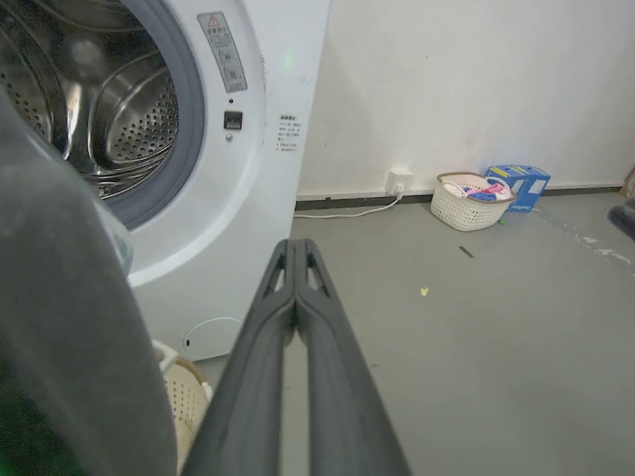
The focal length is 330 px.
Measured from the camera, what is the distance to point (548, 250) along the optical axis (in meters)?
1.249

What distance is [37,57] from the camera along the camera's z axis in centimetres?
52.3

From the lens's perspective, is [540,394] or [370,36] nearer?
[540,394]

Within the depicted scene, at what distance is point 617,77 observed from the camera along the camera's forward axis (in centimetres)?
140.4

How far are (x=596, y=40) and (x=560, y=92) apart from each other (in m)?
0.218

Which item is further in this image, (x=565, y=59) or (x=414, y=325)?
(x=565, y=59)

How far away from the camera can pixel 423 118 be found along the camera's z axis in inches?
44.90

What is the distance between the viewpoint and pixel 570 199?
1727mm

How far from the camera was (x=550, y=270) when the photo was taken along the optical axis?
1.143 meters

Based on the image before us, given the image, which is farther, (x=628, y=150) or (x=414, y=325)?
(x=628, y=150)

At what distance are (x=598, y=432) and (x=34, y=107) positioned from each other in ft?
4.297

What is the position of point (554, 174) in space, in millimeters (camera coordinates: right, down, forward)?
(1209, -323, 1668)

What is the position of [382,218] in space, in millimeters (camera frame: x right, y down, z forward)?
(238, -72, 1233)

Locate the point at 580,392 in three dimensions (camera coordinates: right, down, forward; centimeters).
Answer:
(60.5, 35.8, 75.2)

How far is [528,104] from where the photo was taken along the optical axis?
128.8cm

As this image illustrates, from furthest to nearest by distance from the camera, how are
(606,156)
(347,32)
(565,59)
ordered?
(606,156) → (565,59) → (347,32)

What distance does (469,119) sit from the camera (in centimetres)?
122.4

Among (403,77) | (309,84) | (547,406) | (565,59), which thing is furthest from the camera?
(565,59)

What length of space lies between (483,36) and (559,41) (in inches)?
14.90

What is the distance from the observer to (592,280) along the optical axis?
1132mm

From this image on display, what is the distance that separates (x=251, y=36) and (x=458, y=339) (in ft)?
2.603

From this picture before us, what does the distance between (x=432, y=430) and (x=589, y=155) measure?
1798 mm

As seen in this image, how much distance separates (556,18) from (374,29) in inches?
28.98
